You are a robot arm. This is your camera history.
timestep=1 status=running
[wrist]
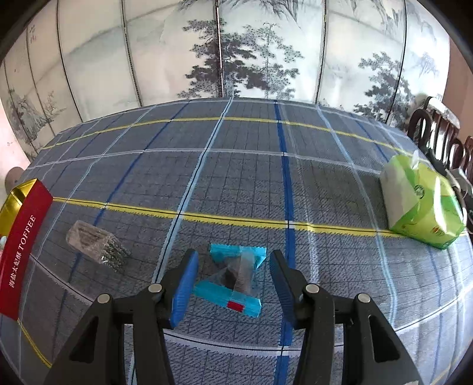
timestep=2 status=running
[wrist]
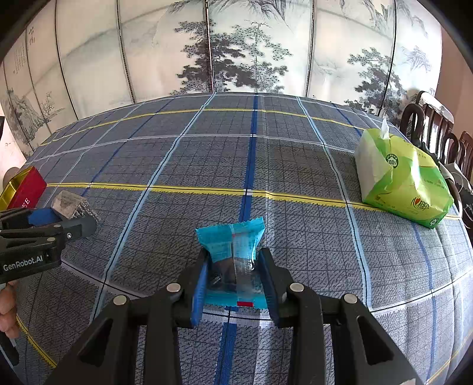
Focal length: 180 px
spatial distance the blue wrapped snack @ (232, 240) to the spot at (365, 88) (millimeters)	1124
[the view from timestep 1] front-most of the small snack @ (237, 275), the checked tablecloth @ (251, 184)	small snack
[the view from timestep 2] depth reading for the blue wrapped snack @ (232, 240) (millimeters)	105
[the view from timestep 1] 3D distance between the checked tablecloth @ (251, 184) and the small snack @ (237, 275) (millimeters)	106
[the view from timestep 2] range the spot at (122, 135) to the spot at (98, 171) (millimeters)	105
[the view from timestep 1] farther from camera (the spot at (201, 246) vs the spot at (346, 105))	spot at (346, 105)
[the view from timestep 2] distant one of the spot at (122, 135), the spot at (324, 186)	spot at (122, 135)
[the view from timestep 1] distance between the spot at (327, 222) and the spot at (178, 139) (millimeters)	238
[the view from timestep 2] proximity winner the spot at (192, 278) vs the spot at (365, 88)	spot at (192, 278)
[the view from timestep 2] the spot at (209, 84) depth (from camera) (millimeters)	741
